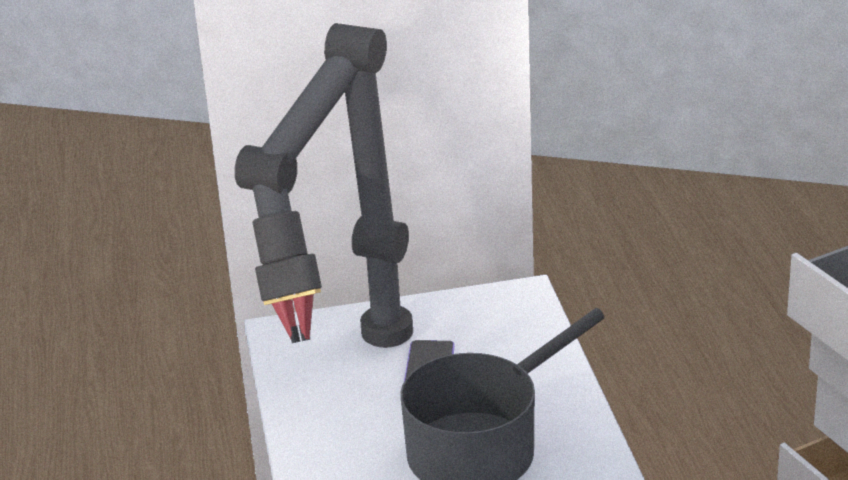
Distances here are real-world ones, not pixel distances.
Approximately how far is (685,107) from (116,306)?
1.756 meters

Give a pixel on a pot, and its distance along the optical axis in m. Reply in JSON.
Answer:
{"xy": [475, 407], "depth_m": 2.667}

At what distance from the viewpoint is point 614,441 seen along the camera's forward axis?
260.1cm

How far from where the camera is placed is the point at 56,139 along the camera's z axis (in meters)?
5.545

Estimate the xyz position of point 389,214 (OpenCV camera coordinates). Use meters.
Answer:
(-0.055, -0.041, 2.731)

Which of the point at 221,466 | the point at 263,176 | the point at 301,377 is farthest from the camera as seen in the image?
the point at 221,466

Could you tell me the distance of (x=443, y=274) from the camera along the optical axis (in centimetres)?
313.8

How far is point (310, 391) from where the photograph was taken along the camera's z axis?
108.24 inches

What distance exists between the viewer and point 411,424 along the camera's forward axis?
250.0 centimetres

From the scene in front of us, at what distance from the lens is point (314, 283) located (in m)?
2.538

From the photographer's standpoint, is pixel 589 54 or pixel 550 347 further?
pixel 589 54

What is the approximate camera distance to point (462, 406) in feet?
8.749

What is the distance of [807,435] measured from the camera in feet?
13.300

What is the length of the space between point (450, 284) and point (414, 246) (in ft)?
0.368

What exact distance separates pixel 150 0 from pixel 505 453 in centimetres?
325.9

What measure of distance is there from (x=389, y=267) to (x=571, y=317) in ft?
5.933

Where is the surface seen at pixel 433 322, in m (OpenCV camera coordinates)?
(0.016, 0.140, 2.899)

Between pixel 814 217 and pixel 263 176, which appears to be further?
pixel 814 217
